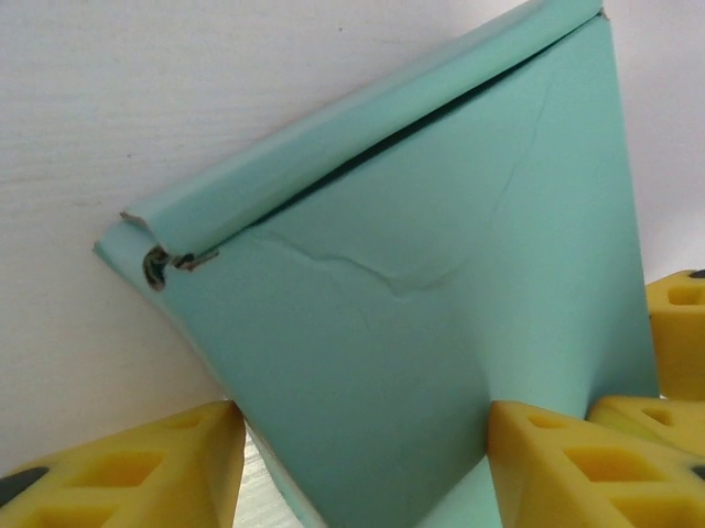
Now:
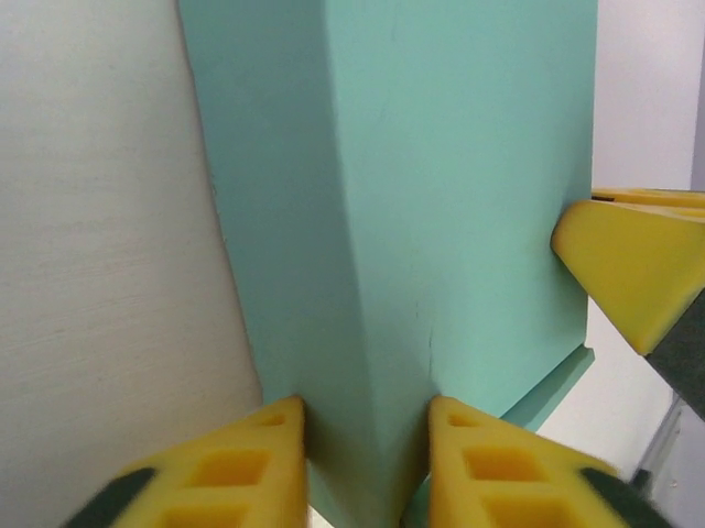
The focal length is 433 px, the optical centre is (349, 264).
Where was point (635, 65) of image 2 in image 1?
out of view
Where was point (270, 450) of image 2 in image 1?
on the gripper
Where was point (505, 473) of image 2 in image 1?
on the gripper
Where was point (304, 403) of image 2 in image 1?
on the gripper
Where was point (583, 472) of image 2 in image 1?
on the gripper
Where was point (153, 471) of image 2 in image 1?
on the gripper
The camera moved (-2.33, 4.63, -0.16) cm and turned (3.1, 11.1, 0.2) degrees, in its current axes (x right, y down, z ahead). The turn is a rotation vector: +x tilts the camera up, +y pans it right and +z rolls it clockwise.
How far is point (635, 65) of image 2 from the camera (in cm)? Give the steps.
Match in image 1: out of view, so can't triangulate
Estimated depth ~ 28.0 cm
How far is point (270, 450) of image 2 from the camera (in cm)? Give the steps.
Match in image 1: it moves with the camera, so can't triangulate
Estimated depth ~ 7.0 cm
